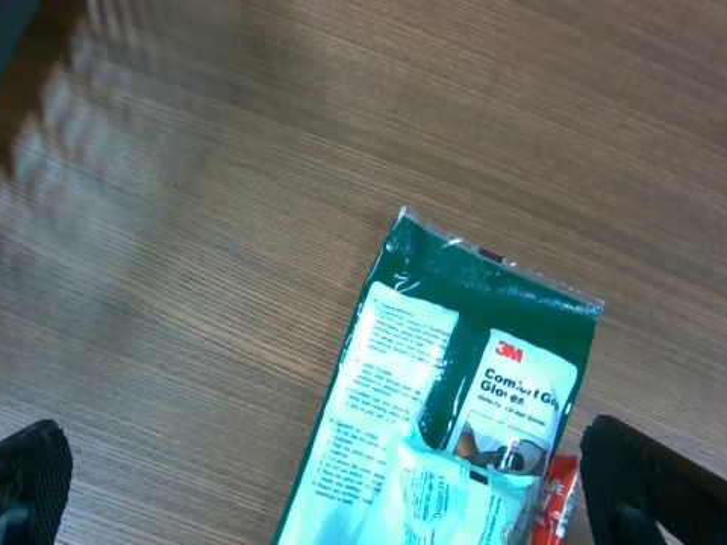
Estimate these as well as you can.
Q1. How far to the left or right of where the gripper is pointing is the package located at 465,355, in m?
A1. right 0.076 meters

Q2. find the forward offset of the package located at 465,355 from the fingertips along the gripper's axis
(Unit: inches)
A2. 6.0 inches

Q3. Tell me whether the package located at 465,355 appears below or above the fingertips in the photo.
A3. above

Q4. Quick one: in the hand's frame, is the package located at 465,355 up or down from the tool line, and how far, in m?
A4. down 0.086 meters

